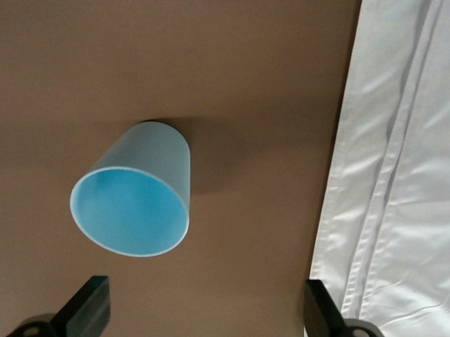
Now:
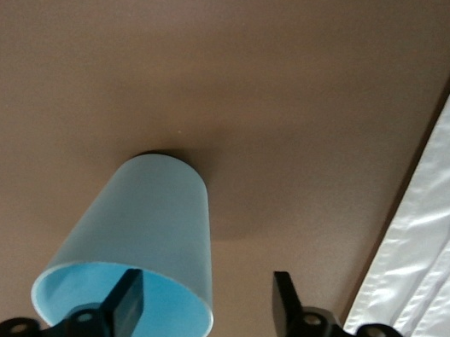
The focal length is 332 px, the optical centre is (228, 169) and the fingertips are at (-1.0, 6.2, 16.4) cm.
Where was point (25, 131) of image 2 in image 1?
[58, 109]
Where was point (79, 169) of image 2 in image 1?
[97, 136]
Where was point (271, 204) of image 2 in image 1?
[238, 161]
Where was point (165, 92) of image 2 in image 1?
[158, 74]
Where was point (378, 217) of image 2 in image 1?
[319, 167]
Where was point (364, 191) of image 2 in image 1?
[305, 146]
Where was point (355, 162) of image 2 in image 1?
[295, 123]
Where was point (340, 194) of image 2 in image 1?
[288, 150]
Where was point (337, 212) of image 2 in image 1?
[288, 165]
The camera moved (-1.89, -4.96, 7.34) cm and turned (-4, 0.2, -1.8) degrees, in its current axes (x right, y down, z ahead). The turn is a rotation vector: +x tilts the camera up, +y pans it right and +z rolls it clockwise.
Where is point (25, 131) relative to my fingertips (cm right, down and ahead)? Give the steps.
Same point in image 1: (58, 109)
Lens distortion: small
With the camera's turn undone = (58, 109) rotated by (4, -0.2, 1.8) degrees = (56, 79)
Parallax in y = 79 - 131 = -52 px
Pixels from centre = 79 - 169 = -90 px
Depth = (focal length · move down - pixels from centre · move ahead) / parallax = (332 · (-4.96) - (-90) · 7.34) / (-52) = (-1646.72 - (-660.6)) / (-52) = -986.12 / (-52) = 19.0 cm
Right of the camera = (x - centre x) · depth / focal length = (25 - 228) · 19.0 / 332 = -11.6 cm
Down from the camera = (y - centre y) · depth / focal length = (131 - 169) · 19.0 / 332 = -2.2 cm
Offset = (right, down, depth) - fingertips = (-11.6, -2.2, 19.0) - (-1.0, 6.2, 16.4) = (-10.6, -8.4, 2.6) cm
Between the fingers? no
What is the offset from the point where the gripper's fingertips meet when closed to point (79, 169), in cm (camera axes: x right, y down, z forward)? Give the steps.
Same point in image 1: (97, 136)
Lens distortion: small
With the camera's turn undone = (97, 136) rotated by (4, -0.2, 1.8) degrees = (96, 108)
Parallax in y = 108 - 169 = -61 px
Pixels from centre = 108 - 169 = -61 px
Depth = (focal length · move down - pixels from centre · move ahead) / parallax = (332 · (-4.96) - (-61) · 7.34) / (-61) = (-1646.72 - (-447.74)) / (-61) = -1198.98 / (-61) = 19.7 cm
Right of the camera = (x - centre x) · depth / focal length = (79 - 228) · 19.7 / 332 = -8.8 cm
Down from the camera = (y - centre y) · depth / focal length = (169 - 169) · 19.7 / 332 = 0.0 cm
Offset = (right, down, depth) - fingertips = (-8.8, 0.0, 19.7) - (-1.0, 6.2, 16.4) = (-7.8, -6.2, 3.3) cm
Between the fingers? no
